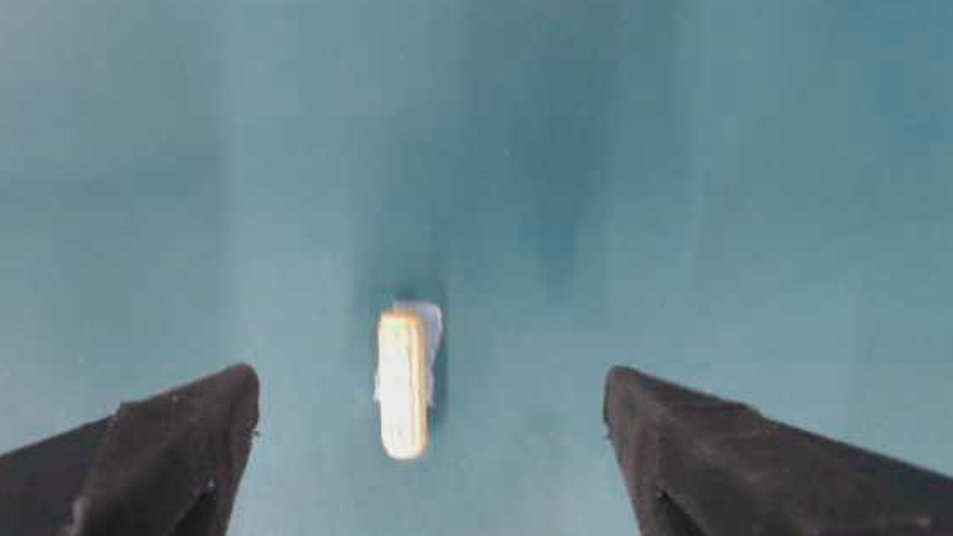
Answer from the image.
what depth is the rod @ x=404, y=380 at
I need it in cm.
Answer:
Estimated at 18.4 cm.
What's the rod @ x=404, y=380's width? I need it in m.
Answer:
Just about 0.010 m.
